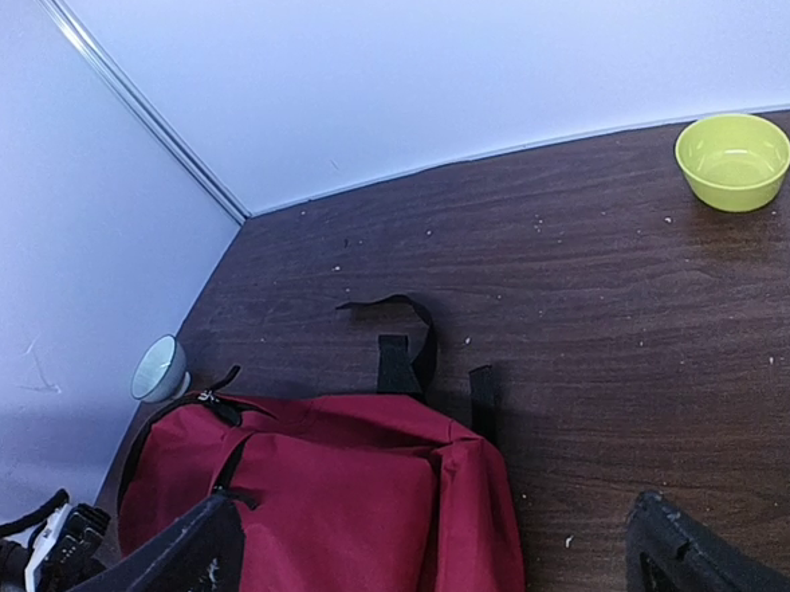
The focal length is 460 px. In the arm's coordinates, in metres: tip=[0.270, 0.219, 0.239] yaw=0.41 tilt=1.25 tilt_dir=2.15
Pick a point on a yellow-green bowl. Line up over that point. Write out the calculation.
Yellow-green bowl: pixel (732, 157)
Where the gripper would land: (598, 588)
Error right in the picture ≈ 0.237 m
Error up in the picture ≈ 0.321 m
Picture right, in the arm's axes = (cos(yaw), sin(yaw)) = (cos(0.41), sin(0.41)) = (0.917, 0.399)
Picture up, in the arm's axes = (-sin(yaw), cos(yaw)) = (-0.399, 0.917)
Move = error right · picture right + error up · picture up = 0.237 · (0.917, 0.399) + 0.321 · (-0.399, 0.917) = (0.089, 0.389) m
New position = tip + move = (0.270, 0.219) + (0.089, 0.389) = (0.359, 0.608) m
Length of the move = √(0.089² + 0.389²) = 0.399 m
Lined up already (within 0.02 m)? 0.399 ≥ 0.02, so no
